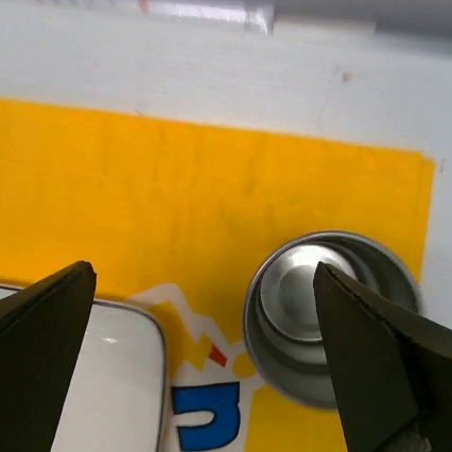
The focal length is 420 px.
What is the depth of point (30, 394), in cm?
10.0
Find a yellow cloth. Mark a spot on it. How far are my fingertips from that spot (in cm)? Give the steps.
Where the fingertips would meet: pixel (203, 272), depth ≈ 14.9 cm
Yellow cloth: pixel (2, 190), depth ≈ 27.2 cm
Forward = object depth − fingertip depth = 27.2 − 14.9 = 12.3 cm
Right of the fingertips ≈ -13.7 cm
Down from the fingertips ≈ -4.0 cm
Total distance = √(forward² + right² + down²) = √(12.3² + (-13.7)² + (-4.0)²) = 18.8 cm
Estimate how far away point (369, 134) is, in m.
0.254
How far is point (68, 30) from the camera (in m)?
0.272
